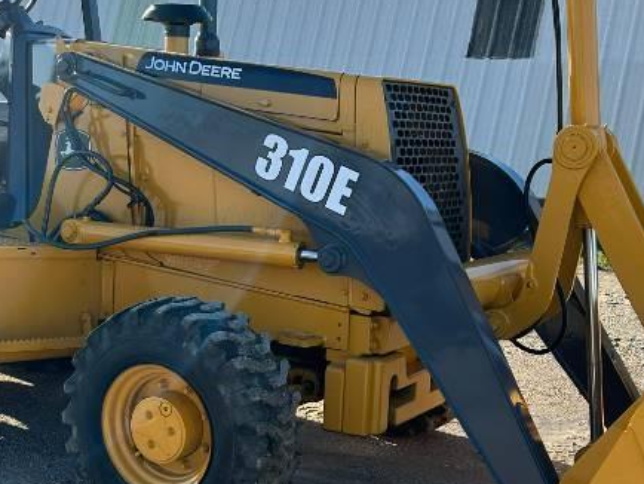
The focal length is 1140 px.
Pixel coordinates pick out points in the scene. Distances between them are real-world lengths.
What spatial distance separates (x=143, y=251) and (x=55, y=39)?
1229 millimetres

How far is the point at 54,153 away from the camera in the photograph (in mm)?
4871

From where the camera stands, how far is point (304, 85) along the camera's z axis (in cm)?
444

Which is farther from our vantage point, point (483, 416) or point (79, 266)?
point (79, 266)

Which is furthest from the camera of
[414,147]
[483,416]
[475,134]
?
[475,134]

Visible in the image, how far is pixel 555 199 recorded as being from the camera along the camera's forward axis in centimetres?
421

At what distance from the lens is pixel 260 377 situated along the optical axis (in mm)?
3787

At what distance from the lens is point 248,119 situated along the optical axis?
14.1 ft

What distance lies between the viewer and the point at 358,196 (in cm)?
401

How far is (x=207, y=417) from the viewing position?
3855mm

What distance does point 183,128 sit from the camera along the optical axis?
4437mm

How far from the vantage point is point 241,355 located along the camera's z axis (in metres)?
3.79

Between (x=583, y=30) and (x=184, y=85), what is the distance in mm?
1532

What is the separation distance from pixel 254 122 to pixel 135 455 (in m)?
1.32

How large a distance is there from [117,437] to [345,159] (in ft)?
4.28

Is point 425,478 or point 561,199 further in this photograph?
point 425,478

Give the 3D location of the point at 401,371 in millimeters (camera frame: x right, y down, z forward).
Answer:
(294, 488, 4296)

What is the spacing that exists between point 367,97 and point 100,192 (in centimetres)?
122

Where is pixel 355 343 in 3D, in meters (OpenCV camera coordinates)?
(0.12, 0.37, 4.20)

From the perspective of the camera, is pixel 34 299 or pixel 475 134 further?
pixel 475 134

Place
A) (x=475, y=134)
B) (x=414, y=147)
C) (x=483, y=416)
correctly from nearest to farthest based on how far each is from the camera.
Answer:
(x=483, y=416), (x=414, y=147), (x=475, y=134)

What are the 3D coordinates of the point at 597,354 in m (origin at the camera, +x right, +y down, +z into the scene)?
(1.05, 0.43, 4.50)

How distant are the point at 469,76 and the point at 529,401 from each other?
30.9 feet
